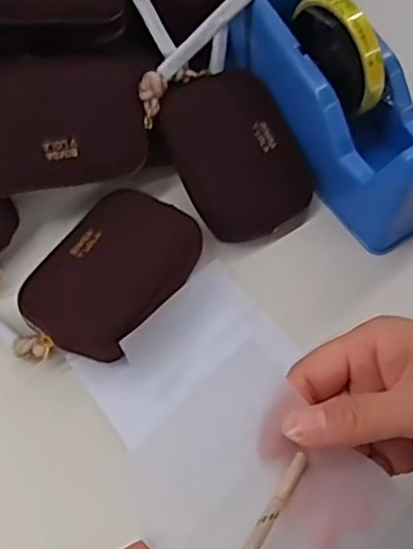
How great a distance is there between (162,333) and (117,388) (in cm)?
4.3

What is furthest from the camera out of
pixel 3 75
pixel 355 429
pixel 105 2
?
pixel 105 2

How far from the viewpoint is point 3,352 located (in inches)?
15.55

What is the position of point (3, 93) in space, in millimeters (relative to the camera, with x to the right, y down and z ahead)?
(-127, -114, 394)

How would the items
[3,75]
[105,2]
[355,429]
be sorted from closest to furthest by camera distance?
[355,429] < [3,75] < [105,2]

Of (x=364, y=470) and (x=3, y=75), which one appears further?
(x=3, y=75)

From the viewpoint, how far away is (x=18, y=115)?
39.7 cm

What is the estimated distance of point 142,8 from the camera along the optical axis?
1.466ft

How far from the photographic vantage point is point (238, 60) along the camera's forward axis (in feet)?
1.53

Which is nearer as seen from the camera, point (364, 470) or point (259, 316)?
point (364, 470)

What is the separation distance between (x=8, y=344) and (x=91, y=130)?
5.79 inches

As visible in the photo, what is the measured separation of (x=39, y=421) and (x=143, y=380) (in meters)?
0.07

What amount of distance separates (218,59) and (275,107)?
0.07 meters

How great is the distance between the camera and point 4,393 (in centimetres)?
38.8

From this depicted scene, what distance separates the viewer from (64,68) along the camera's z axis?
0.40 meters

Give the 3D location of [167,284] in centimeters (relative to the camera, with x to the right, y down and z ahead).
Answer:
(-2.4, 0.6, 39.2)

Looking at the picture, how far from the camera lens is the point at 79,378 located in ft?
1.27

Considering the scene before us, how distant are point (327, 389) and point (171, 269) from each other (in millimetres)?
149

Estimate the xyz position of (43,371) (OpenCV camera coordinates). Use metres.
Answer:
(-0.100, 0.060, 0.390)

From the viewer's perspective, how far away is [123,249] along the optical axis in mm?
398

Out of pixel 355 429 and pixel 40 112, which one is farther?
pixel 40 112

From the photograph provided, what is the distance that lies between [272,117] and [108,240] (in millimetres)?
144

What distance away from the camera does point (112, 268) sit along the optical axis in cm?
39.4
